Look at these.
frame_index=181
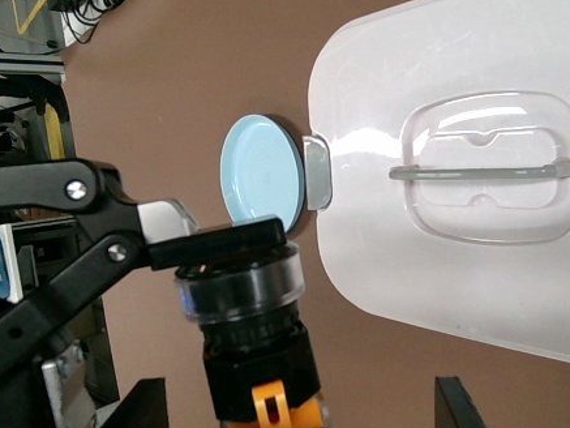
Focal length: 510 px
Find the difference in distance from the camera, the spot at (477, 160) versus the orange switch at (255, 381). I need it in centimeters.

I'd say 18.9 centimeters.

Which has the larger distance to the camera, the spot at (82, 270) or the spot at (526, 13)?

The spot at (526, 13) is more distant.

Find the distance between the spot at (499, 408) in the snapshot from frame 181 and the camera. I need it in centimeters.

I'd estimate 49.8 centimeters.

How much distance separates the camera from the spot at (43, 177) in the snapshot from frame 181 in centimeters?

Somewhere near 13.1 centimeters.

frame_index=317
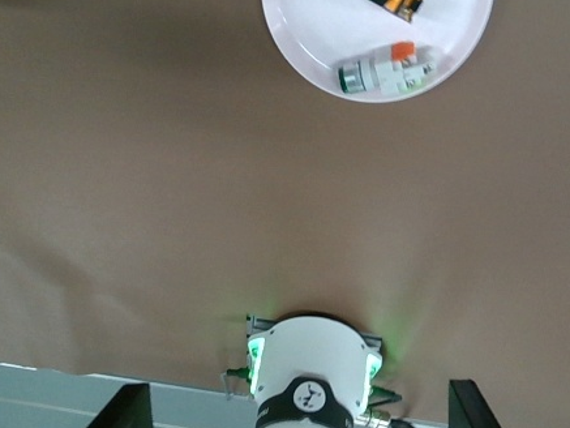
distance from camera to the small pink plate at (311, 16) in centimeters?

Roughly 42.0 centimeters.

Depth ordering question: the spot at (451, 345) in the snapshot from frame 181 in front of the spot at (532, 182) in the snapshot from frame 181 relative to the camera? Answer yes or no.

No

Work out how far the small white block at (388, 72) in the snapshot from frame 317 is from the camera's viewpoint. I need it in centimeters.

I'd estimate 41.4 centimeters.

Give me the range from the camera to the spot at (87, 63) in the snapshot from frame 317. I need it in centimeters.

Depth: 49.4 centimeters.

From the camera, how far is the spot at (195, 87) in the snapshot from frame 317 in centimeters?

The camera is 49.0 centimeters from the spot at (195, 87) in the snapshot from frame 317.

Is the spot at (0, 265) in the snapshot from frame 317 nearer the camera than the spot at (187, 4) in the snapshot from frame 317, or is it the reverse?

Looks like the spot at (187, 4) in the snapshot from frame 317.

